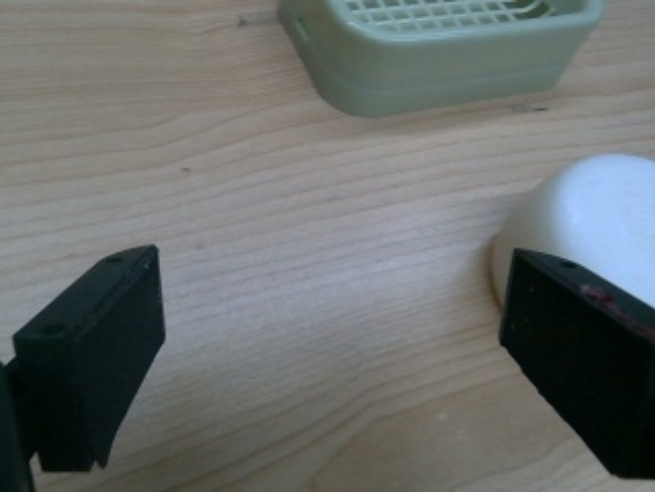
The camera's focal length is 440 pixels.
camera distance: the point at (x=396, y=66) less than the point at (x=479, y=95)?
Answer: Yes.
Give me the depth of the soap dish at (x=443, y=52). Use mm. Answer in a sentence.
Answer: I'd estimate 166 mm.
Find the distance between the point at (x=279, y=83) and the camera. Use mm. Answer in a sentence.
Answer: The point at (x=279, y=83) sits about 179 mm away.
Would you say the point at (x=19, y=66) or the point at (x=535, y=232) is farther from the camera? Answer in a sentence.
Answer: The point at (x=19, y=66) is farther.
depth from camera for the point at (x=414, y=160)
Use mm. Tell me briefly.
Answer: Roughly 172 mm.
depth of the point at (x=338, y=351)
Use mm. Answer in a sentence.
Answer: I'd say 128 mm.
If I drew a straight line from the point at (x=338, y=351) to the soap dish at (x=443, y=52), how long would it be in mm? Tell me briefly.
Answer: Roughly 114 mm.
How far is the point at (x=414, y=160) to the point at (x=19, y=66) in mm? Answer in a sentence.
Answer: The distance is about 154 mm.
